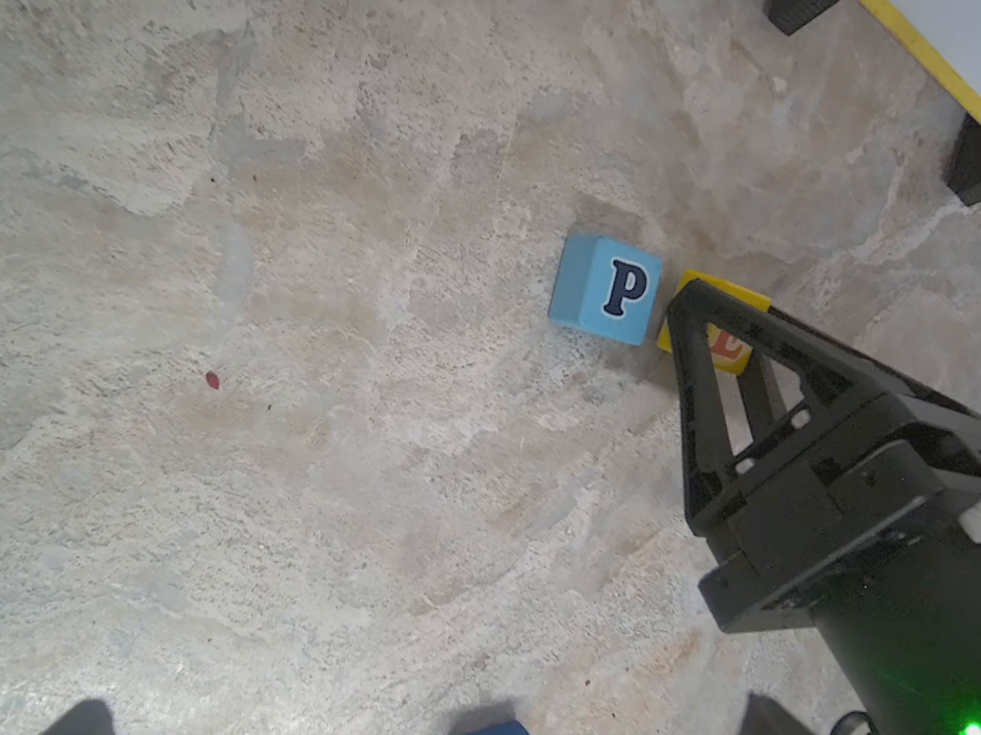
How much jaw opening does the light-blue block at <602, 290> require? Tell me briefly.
3.3 cm
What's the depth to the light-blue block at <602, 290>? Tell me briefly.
About 21.3 cm from the camera.
